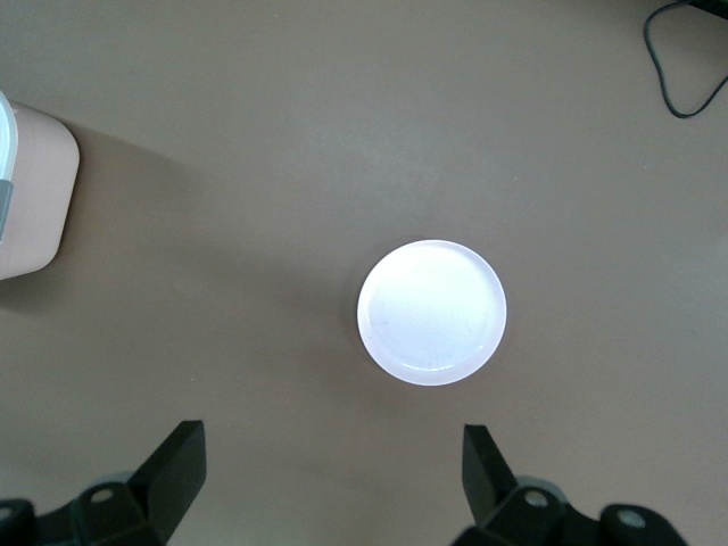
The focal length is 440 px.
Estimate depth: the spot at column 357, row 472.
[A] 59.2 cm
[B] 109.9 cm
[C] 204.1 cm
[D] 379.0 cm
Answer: A
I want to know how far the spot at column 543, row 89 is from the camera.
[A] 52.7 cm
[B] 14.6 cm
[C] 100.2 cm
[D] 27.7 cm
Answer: A
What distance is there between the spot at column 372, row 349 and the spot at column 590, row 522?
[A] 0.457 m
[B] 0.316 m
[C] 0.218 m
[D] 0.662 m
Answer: A
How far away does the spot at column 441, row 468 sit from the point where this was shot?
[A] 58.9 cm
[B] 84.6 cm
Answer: A
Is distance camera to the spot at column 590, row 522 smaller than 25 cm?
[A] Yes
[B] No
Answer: A
